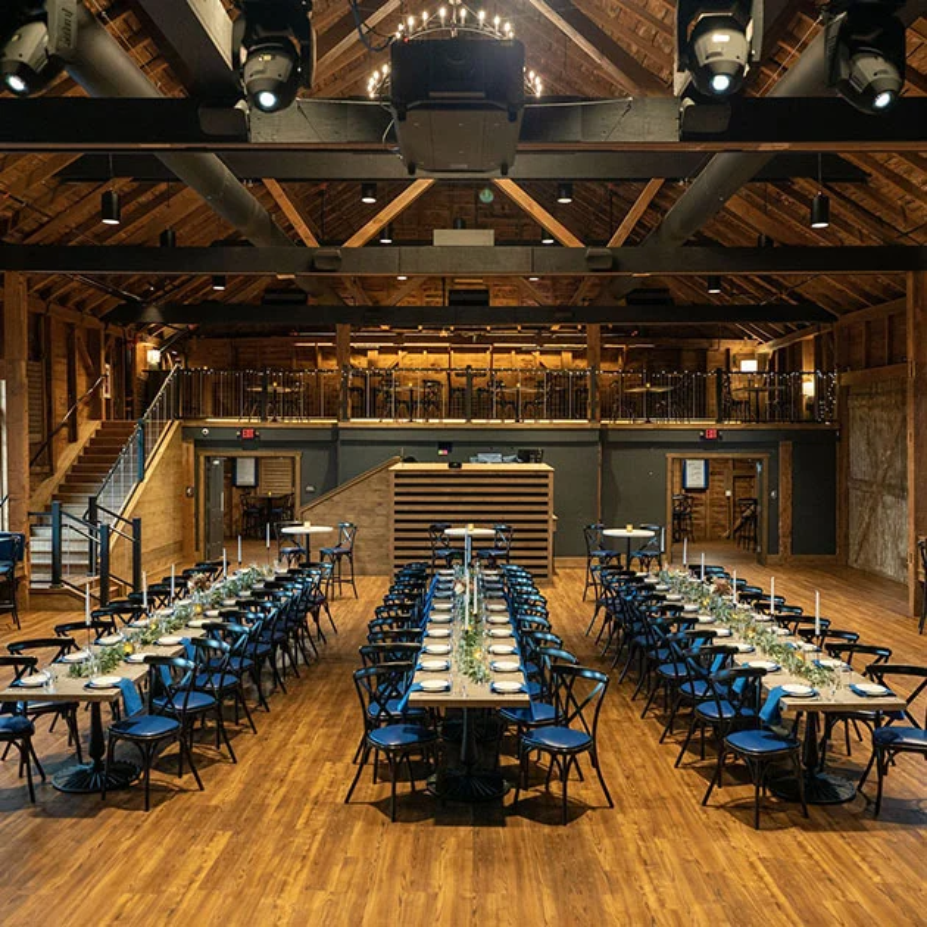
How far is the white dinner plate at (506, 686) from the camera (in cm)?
567.2
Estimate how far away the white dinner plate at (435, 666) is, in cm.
618.0
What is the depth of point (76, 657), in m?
6.277
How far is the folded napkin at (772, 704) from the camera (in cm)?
603.9
